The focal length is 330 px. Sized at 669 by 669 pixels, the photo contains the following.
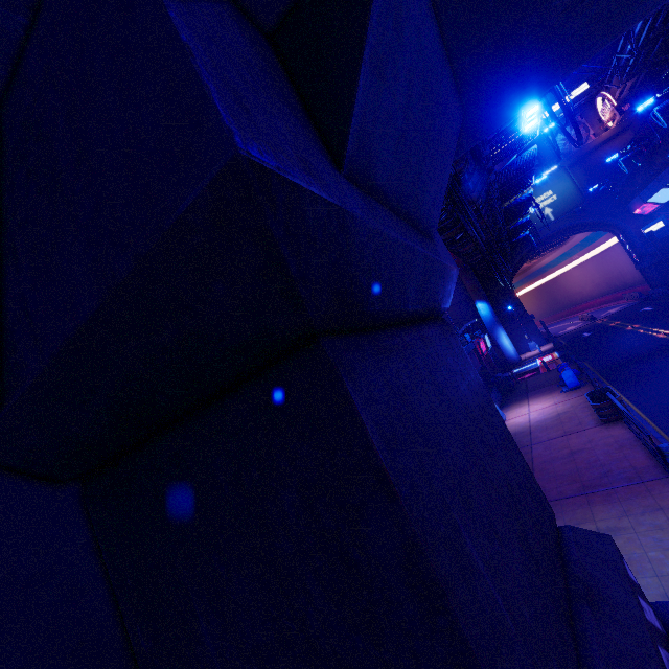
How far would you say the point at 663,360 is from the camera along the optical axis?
1789cm

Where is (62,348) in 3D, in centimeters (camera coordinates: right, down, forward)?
(-94, 5, 116)

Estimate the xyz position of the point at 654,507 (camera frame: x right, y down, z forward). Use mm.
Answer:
(7715, 4166, 8055)

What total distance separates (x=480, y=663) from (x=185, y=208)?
4.82 feet

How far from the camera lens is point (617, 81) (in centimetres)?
3519

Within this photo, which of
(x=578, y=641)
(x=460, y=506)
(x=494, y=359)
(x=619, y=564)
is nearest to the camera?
(x=460, y=506)

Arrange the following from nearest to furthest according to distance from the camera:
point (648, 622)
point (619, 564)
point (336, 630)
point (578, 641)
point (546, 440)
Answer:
point (336, 630) < point (578, 641) < point (648, 622) < point (619, 564) < point (546, 440)

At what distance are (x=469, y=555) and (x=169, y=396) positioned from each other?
1.29 m

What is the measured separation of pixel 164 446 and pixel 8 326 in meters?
0.80

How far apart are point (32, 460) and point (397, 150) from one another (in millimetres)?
2529

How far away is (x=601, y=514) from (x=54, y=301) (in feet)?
38.9

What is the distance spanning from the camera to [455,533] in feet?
3.94

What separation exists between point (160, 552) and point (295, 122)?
6.65 feet

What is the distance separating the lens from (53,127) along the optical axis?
106cm

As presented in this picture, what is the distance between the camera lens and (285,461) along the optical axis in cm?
123

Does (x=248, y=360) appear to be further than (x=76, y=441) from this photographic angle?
No

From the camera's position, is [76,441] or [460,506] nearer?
[460,506]

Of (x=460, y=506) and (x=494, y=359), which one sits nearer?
(x=460, y=506)

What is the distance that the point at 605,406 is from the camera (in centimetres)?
1328

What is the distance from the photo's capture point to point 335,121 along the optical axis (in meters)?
1.31

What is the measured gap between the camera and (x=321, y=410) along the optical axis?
3.73ft

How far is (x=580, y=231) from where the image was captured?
4294cm

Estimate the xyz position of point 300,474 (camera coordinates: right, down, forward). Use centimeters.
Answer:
(-12, 50, 120)
